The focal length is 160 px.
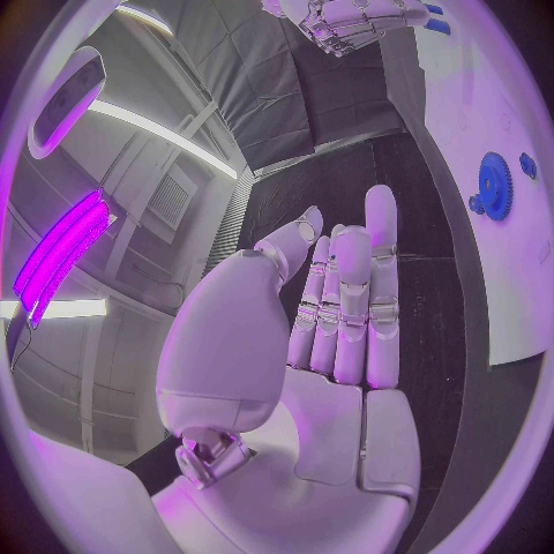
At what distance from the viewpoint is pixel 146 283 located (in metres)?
1.804

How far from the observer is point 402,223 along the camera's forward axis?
2.032 ft

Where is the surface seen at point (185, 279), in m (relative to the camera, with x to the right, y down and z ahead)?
(-1.483, 0.016, 2.221)

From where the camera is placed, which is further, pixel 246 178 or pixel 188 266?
pixel 188 266

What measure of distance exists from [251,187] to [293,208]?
0.702 meters

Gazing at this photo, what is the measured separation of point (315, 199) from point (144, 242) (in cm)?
227.7

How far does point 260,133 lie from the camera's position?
3.496 feet

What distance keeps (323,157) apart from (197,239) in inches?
78.43

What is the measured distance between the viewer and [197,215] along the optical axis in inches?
86.03

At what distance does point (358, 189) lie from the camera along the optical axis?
75.2 centimetres

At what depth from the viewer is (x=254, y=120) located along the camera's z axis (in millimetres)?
995

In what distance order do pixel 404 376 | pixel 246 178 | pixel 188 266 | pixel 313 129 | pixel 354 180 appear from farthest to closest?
pixel 188 266 → pixel 246 178 → pixel 313 129 → pixel 354 180 → pixel 404 376

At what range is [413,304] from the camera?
22.64 inches

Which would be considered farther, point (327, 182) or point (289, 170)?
point (289, 170)

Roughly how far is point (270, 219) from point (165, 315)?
226.2 centimetres

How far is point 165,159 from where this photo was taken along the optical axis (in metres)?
1.495

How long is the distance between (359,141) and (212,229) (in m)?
2.032

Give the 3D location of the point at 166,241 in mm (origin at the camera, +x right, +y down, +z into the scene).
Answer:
(-1667, -438, 1957)

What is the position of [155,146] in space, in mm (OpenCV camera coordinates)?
(-1553, -1333, 1338)

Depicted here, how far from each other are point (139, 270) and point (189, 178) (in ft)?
4.362

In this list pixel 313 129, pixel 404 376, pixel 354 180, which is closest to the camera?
pixel 404 376

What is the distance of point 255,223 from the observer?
1.122 meters
